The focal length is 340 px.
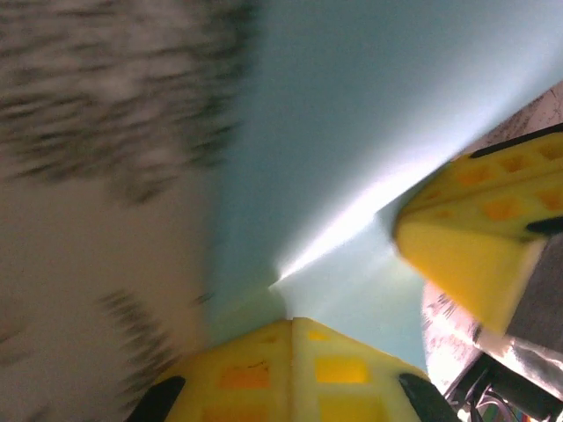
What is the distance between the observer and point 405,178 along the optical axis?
0.341 feet

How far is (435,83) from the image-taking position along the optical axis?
0.310 ft

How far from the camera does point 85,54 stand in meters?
0.041

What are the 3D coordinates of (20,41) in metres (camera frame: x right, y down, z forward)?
(-0.028, -0.018, 0.037)

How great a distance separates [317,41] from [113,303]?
0.188 feet

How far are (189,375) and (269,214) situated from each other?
35 mm

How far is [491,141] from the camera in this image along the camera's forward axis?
140 millimetres

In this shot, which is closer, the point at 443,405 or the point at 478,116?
the point at 443,405

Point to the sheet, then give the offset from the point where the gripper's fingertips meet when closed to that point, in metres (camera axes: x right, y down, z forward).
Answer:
(369, 105), offset (0.018, -0.059, -0.015)

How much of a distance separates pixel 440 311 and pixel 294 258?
0.474ft

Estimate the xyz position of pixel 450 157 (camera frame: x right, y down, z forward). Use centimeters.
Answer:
(5.8, -1.9, 12.0)

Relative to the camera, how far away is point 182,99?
0.051 m

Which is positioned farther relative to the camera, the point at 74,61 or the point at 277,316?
the point at 277,316

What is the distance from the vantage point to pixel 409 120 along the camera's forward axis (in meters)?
0.093

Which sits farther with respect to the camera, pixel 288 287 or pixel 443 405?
pixel 288 287

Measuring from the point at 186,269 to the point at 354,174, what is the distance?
0.152 ft

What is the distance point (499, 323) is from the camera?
9.4 centimetres

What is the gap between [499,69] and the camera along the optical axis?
119 millimetres
